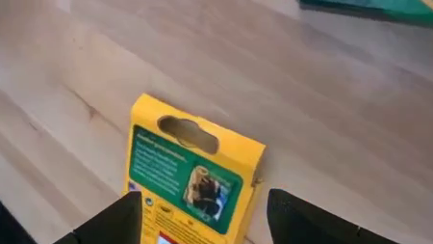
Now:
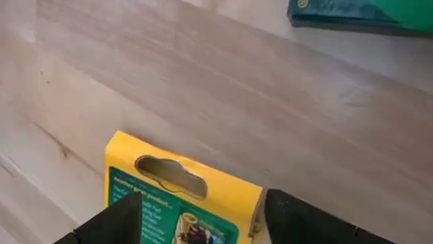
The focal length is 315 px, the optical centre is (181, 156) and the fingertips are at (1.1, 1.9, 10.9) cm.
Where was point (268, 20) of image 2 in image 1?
[281, 2]
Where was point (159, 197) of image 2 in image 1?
[176, 152]
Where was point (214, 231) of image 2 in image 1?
[222, 182]
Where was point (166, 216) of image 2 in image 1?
[182, 169]
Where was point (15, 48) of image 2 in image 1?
[50, 16]
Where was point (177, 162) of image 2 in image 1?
[194, 122]
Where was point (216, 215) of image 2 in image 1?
[225, 168]
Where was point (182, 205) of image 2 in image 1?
[196, 159]
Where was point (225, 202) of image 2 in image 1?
[233, 157]
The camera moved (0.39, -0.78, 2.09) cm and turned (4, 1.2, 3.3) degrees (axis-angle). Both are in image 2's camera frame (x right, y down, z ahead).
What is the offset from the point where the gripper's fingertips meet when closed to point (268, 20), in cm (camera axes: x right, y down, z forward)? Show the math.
In image 1: (281, 2)
Lens distortion: small
Corrected for the turn = (281, 2) rotated by (-4, -1.2, -3.3) degrees = (263, 24)
Parallax in x = 263 - 268 = -5 px, too small to triangulate
Depth ≈ 9.2 cm
Right of the camera = (x - centre x) · depth / focal length = (268 - 181) · 9.2 / 315 = 2.5 cm
Down from the camera = (y - centre y) · depth / focal length = (20 - 156) · 9.2 / 315 = -4.0 cm
Offset = (right, down, depth) - fingertips = (2.5, -4.0, 9.2) - (1.1, 1.9, 10.9) = (1.4, -5.9, -1.7) cm
Would the fingertips close on that exact spot? no
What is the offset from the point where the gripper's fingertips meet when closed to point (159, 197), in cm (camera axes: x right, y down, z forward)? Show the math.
In image 1: (176, 152)
Lens distortion: small
Corrected for the turn = (176, 152) rotated by (-4, -1.2, -3.3) degrees = (170, 174)
Parallax in y = 174 - 197 = -23 px
Pixels from centre = 174 - 156 = 18 px
Depth = (focal length · move down - pixels from centre · move ahead) / parallax = (315 · (-0.78) - 18 · 2.09) / (-23) = (-245.7 - 37.62) / (-23) = -283.32 / (-23) = 12.3 cm
Right of the camera = (x - centre x) · depth / focal length = (159 - 181) · 12.3 / 315 = -0.9 cm
Down from the camera = (y - centre y) · depth / focal length = (197 - 156) · 12.3 / 315 = 1.6 cm
Offset = (right, down, depth) - fingertips = (-0.9, 1.6, 12.3) - (1.1, 1.9, 10.9) = (-2.0, -0.3, 1.4) cm
Would the fingertips close on that exact spot? maybe
